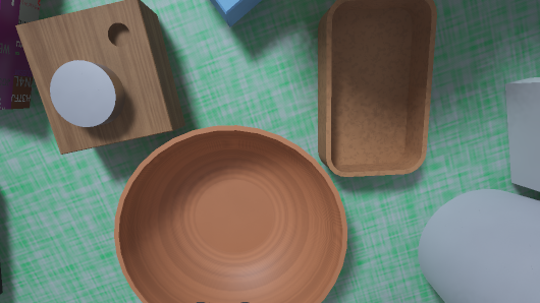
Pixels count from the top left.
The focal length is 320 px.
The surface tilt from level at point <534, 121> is 90°.
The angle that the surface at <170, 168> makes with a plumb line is 35°.
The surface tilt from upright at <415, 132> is 0°.
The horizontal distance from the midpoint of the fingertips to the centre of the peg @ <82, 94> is 12.0 cm.
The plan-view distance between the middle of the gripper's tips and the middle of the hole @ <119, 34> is 13.7 cm.
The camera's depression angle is 80°.
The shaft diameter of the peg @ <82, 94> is 3.6 cm.
